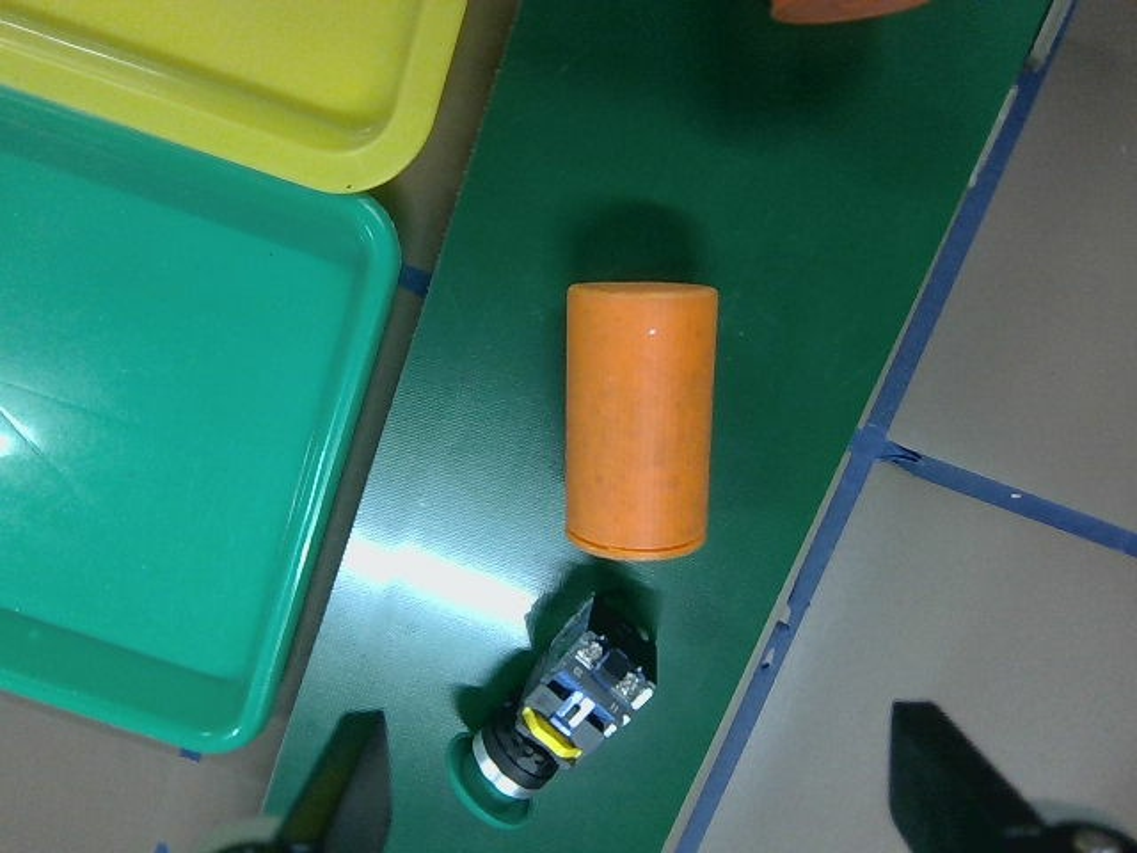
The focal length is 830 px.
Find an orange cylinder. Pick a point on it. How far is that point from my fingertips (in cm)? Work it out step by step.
Where the fingertips would meet: pixel (632, 724), depth: about 16.0 cm
Orange cylinder: pixel (642, 336), depth: about 22.7 cm
Forward = object depth - fingertip depth = 22.7 - 16.0 = 6.7 cm
Right of the fingertips: about 0.7 cm
Down from the fingertips: about -8.2 cm
Straight-line distance = sqrt(forward^2 + right^2 + down^2) = sqrt(6.7^2 + 0.7^2 + (-8.2)^2) = 10.6 cm
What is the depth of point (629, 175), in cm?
26.0
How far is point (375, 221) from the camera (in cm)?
30.6
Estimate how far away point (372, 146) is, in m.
0.295
